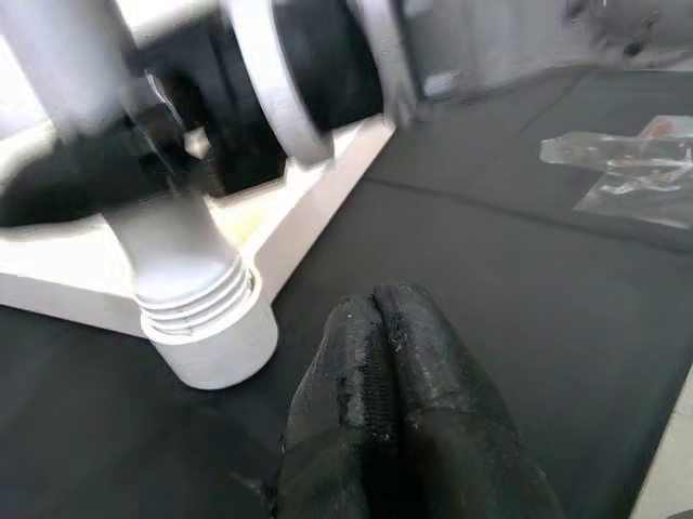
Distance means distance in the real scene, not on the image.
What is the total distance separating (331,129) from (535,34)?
0.190 feet

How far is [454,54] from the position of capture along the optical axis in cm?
11.3

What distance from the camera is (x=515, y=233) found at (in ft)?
0.976

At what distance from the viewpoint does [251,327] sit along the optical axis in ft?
0.709

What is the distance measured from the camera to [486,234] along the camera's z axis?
301mm

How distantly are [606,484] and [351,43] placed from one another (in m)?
0.182

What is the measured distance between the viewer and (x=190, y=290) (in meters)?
0.193

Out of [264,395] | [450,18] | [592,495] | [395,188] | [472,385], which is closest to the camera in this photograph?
[472,385]

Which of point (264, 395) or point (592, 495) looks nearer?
point (592, 495)

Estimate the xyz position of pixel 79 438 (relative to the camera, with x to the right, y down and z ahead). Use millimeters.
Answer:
(-137, 91, 223)

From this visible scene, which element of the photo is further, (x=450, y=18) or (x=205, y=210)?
(x=205, y=210)

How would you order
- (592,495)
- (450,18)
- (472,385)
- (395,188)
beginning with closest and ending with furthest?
1. (472,385)
2. (450,18)
3. (592,495)
4. (395,188)

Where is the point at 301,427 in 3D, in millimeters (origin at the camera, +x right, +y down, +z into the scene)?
(-7, 24, 63)

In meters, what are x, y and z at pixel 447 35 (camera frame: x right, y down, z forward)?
(0.025, -0.057, 0.110)

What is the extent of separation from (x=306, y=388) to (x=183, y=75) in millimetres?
95

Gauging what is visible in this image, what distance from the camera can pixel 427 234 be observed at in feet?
1.015

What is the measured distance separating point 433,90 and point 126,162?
86mm

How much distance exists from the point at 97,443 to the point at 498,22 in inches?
9.77

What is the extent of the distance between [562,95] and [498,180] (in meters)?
0.173

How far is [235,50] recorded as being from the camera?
0.117 meters

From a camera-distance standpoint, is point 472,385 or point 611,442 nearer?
point 472,385

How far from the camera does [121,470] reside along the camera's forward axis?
205mm

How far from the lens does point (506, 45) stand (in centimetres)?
11.1
